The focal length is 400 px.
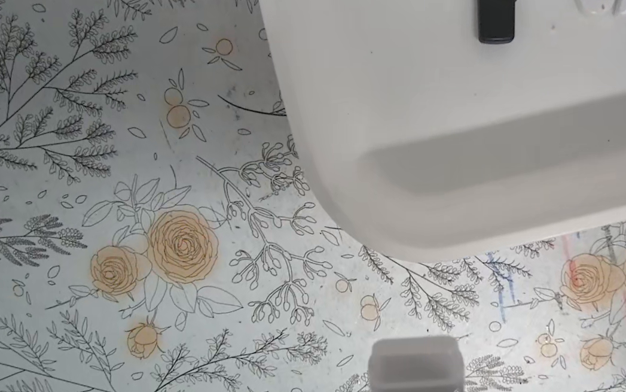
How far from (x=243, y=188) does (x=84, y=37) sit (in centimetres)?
10.8

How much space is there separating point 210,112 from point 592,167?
19.8 centimetres

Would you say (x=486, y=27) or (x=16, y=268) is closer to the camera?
(x=486, y=27)

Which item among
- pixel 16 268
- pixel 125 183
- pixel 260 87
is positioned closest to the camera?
pixel 260 87

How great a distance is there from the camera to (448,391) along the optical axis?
0.079 metres

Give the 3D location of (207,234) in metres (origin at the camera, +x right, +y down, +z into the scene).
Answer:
(-0.053, 0.020, 0.237)

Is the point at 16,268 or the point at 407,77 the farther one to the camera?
the point at 16,268

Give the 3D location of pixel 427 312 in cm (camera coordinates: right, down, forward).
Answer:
(6.2, 5.9, 21.0)

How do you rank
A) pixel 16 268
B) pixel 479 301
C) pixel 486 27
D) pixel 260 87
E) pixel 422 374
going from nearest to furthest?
1. pixel 422 374
2. pixel 486 27
3. pixel 479 301
4. pixel 260 87
5. pixel 16 268

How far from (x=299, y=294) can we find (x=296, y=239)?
2.9 cm

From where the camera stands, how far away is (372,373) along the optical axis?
8.7 centimetres

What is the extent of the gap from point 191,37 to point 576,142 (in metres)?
0.203

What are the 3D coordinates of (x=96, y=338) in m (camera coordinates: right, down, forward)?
(-0.115, 0.074, 0.260)

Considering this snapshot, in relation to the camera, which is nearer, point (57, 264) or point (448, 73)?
point (448, 73)

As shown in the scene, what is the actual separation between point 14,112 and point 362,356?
222 mm

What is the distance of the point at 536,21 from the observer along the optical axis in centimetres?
17.7

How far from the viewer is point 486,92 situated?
187 mm

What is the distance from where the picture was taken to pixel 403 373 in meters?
0.084

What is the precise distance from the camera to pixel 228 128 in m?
0.228

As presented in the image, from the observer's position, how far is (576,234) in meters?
0.186

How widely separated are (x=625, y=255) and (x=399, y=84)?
0.475 ft

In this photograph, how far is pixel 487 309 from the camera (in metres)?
0.201

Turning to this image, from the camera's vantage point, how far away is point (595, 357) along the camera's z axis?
18.8cm
